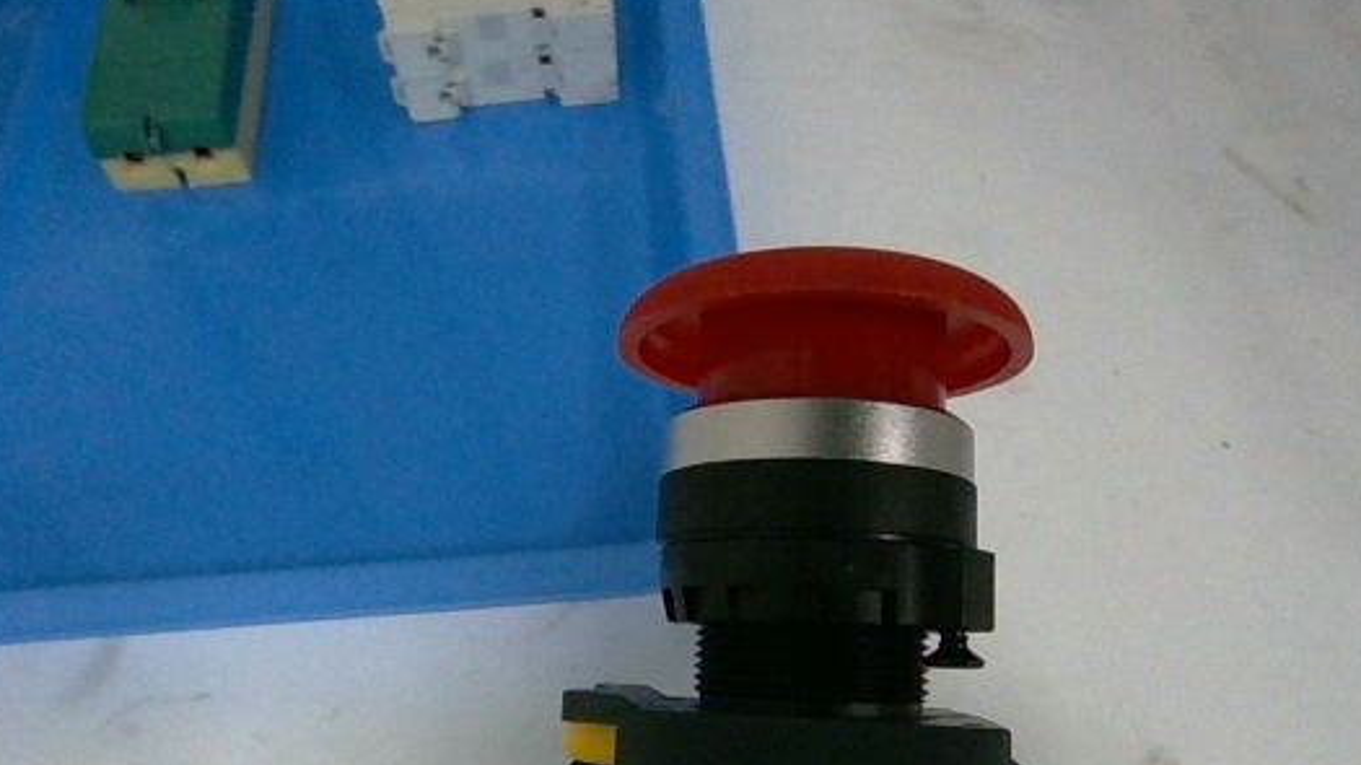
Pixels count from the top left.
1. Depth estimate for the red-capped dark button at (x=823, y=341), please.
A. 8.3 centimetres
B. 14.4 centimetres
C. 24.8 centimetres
A.
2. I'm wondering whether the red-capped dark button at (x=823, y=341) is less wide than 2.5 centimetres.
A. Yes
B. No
A.
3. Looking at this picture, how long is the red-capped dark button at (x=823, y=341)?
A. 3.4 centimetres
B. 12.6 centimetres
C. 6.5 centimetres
A.
